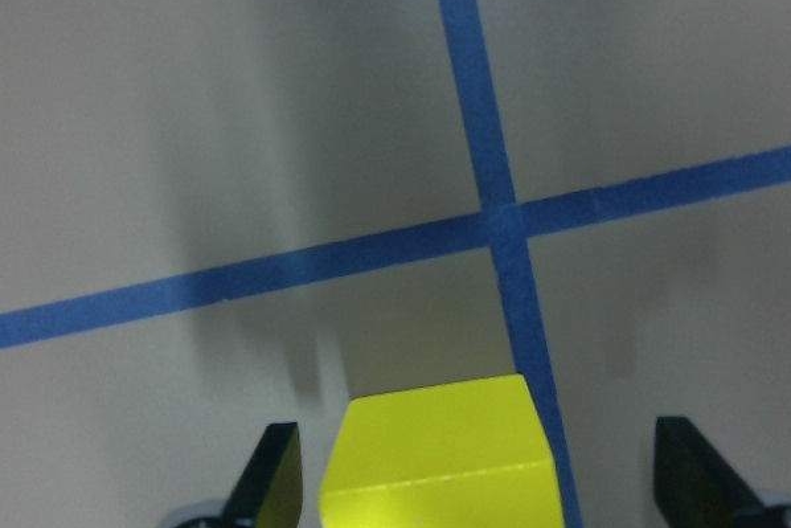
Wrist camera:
left/right shift for the block seen at (447, 458) (inches) ... left by 0.3
